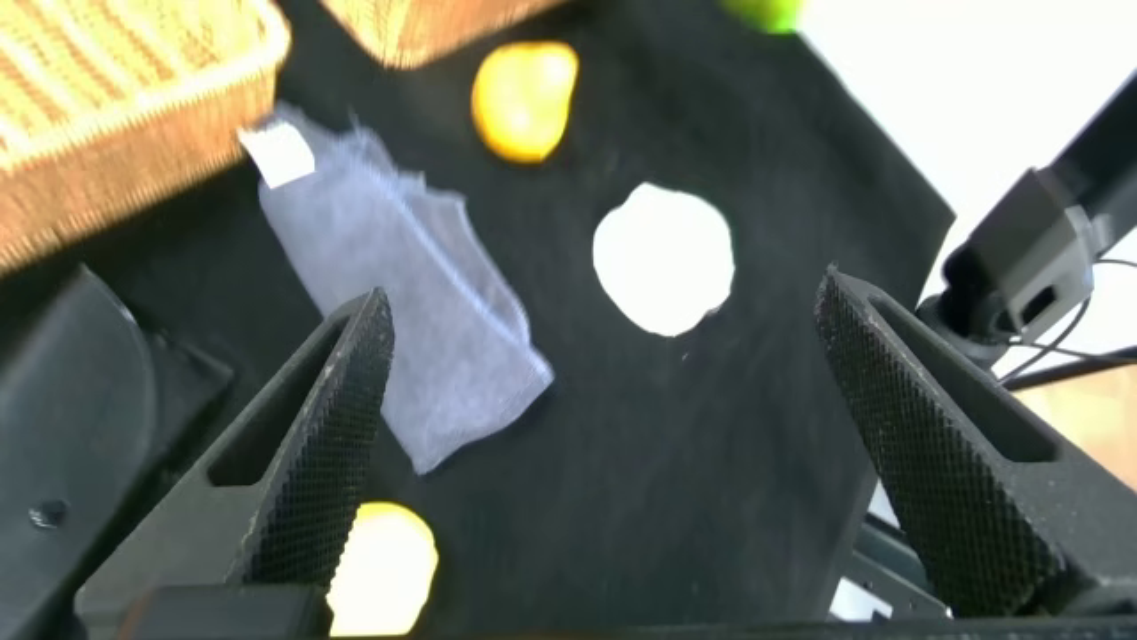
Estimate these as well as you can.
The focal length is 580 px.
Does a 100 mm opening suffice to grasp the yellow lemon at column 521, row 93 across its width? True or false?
True

